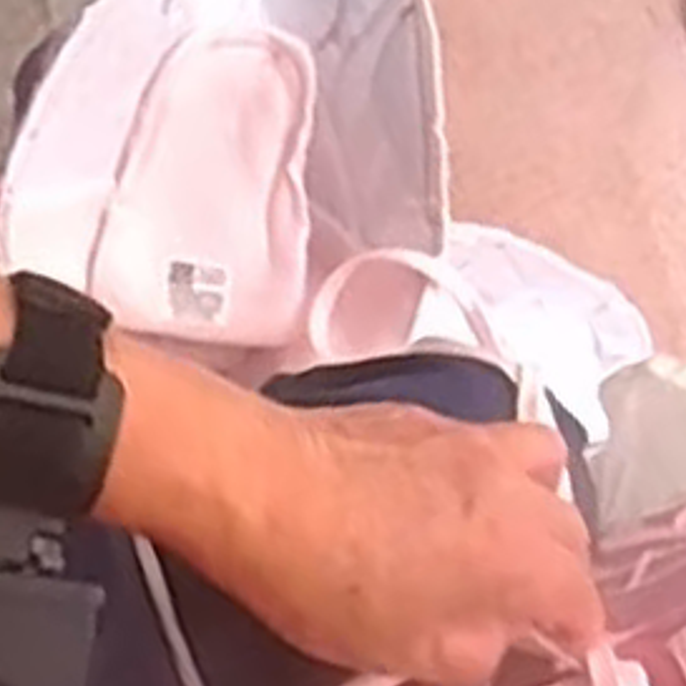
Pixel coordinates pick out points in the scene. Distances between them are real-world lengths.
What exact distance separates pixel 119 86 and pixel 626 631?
0.930 ft

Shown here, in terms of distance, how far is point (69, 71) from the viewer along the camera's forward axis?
1.946ft

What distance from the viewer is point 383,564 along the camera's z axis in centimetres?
39.8

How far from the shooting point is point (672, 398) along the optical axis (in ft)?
2.189

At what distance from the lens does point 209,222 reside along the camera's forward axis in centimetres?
66.3

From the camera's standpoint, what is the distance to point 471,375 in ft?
1.764

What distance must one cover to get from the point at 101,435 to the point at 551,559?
5.22 inches

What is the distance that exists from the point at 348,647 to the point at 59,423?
9.6 centimetres

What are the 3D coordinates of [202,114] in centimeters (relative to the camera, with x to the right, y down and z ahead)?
(-5.4, -8.9, 65.2)

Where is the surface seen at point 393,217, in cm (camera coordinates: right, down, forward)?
(2.0, -4.9, 64.9)

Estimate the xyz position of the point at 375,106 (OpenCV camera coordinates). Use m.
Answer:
(0.013, -0.092, 0.648)

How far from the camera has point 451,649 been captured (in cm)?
42.9

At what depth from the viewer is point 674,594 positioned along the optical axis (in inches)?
19.29

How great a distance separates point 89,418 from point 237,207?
0.306 m

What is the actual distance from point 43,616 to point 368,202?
0.310 metres

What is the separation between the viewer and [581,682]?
46.5cm

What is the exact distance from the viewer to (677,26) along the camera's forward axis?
102.1 cm
